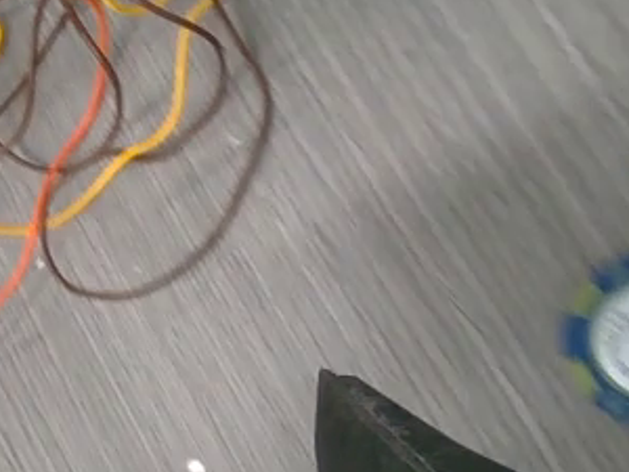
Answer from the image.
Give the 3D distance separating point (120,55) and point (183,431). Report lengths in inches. 4.4 in
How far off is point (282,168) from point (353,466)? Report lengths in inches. 5.1 in
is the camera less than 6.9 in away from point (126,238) no
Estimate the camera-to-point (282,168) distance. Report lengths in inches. 9.7 in
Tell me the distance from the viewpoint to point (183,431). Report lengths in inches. 10.4 in
